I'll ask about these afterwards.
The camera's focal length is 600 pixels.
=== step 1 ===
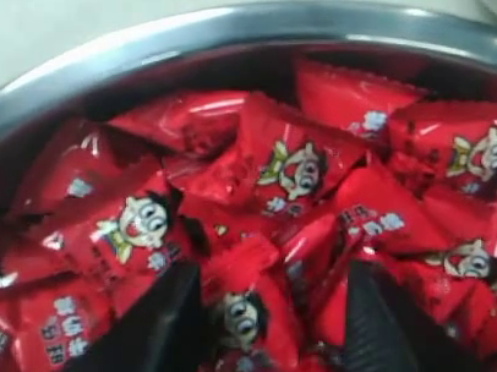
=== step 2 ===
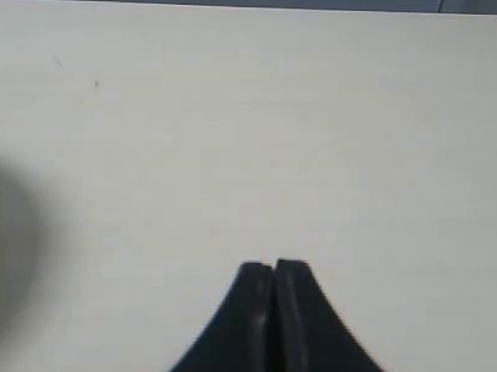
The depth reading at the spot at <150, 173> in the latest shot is four hundred twenty-six millimetres.
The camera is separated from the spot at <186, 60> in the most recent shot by five hundred sixty-three millimetres.
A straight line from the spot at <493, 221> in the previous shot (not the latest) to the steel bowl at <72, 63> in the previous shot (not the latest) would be ninety-one millimetres long.
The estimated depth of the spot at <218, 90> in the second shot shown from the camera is five hundred twenty-two millimetres.
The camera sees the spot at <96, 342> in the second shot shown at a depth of three hundred nineteen millimetres.
